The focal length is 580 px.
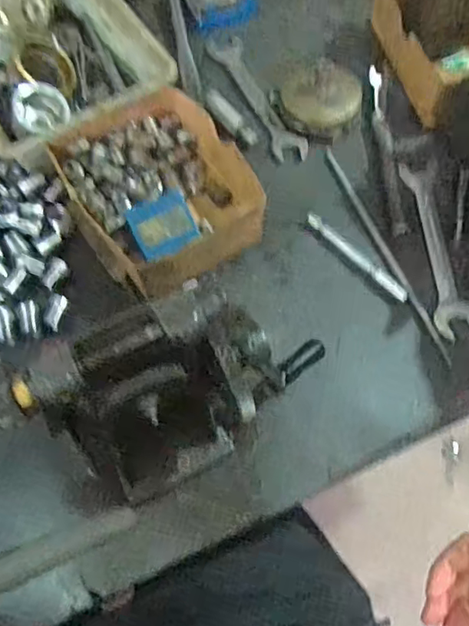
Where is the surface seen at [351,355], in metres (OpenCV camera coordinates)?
(0.092, 0.034, 0.464)

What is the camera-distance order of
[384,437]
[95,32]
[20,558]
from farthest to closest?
[95,32] > [384,437] > [20,558]

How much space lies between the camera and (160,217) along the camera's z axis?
483 millimetres

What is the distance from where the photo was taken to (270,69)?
1.949 feet

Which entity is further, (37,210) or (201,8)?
(201,8)

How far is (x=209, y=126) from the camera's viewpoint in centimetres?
51.2

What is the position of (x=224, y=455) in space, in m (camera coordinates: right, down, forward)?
(-0.007, 0.104, 0.427)

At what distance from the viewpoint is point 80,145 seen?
1.632 feet

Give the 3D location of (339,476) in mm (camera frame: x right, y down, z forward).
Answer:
(78, 121, 435)

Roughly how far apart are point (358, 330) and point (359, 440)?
0.088m

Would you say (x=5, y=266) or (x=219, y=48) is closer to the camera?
(x=5, y=266)

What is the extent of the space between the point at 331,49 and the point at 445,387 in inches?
15.08

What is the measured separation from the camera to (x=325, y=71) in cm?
53.2

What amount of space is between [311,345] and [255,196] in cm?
13.0

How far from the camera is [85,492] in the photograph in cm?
40.9

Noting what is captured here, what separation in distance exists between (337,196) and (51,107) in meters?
0.271

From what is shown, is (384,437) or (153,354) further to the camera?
(384,437)

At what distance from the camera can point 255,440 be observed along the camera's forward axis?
0.433 meters

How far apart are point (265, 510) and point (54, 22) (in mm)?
519

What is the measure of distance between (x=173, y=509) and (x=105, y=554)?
5.4 centimetres

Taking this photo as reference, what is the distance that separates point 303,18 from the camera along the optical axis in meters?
0.621

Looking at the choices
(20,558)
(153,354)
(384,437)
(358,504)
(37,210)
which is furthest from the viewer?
(358,504)

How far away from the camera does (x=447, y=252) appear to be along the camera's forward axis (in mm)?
500
